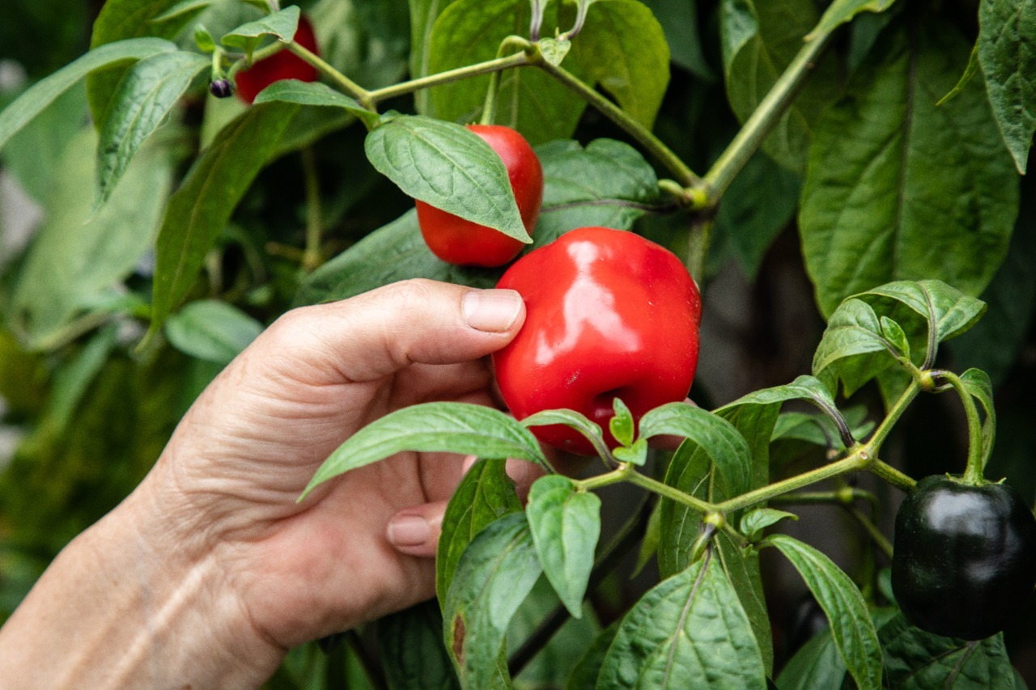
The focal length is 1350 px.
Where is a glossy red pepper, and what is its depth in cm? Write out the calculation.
Location: (599, 331)
Endpoints: (522, 417), (667, 250)
Size in the image = sqrt((667 - 522)^2 + (417 - 250)^2) = 221 px
Real size ≈ 5.3 cm
Distance = focal length * real size / size in the image = 1350 * 5.3 / 221 = 32.4 cm
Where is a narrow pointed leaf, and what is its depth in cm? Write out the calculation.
Location: (433, 438)
Endpoints: (325, 460), (526, 429)
Size in the image = sqrt((526 - 325)^2 + (460 - 429)^2) = 203 px
Real size ≈ 4.1 cm
Distance = focal length * real size / size in the image = 1350 * 4.1 / 203 = 27.3 cm
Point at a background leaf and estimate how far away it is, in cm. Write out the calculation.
Location: (906, 175)
Endpoints: (884, 281), (938, 19)
Size in the image = sqrt((938 - 884)^2 + (281 - 19)^2) = 268 px
Real size ≈ 7.5 cm
Distance = focal length * real size / size in the image = 1350 * 7.5 / 268 = 37.8 cm
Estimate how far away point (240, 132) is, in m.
0.355
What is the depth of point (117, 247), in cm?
49.7
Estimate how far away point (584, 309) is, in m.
0.316
